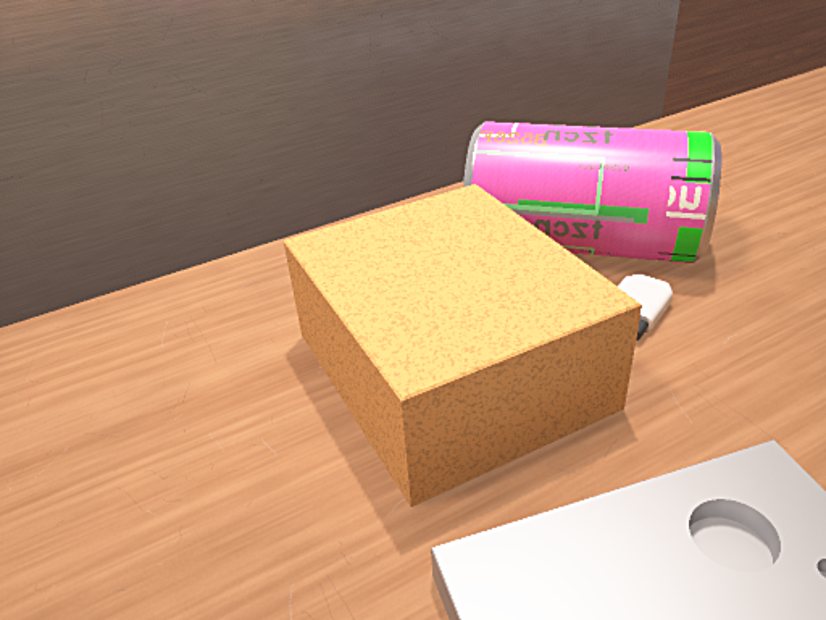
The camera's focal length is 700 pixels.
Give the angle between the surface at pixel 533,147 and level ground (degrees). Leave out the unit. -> 26
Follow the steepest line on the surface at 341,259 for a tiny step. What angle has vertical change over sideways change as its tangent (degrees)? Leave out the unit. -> 0
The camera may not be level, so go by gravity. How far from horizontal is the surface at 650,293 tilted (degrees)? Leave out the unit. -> 1
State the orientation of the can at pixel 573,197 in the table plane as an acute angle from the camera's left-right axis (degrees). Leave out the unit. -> 15
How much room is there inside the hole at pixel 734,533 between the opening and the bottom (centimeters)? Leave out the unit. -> 1
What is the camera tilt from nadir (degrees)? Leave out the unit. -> 53
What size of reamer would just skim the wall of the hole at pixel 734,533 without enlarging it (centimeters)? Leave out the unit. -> 3
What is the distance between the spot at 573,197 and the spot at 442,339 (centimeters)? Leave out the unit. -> 14
